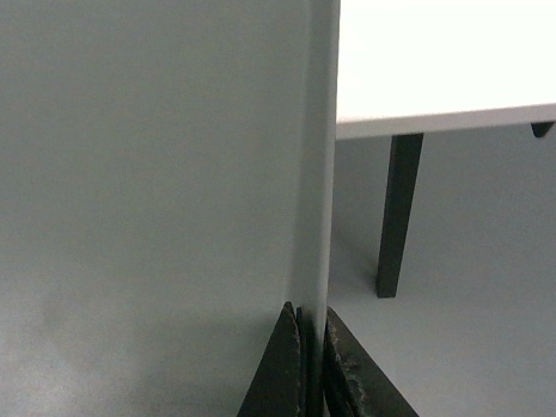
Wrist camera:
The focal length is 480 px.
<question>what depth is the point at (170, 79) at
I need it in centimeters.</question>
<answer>About 14.2 centimetres</answer>
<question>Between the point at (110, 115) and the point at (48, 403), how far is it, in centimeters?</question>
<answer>About 7.8 centimetres</answer>
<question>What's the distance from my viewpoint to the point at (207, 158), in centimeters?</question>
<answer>About 12.9 centimetres</answer>
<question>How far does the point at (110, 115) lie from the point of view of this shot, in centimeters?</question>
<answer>About 13.7 centimetres</answer>
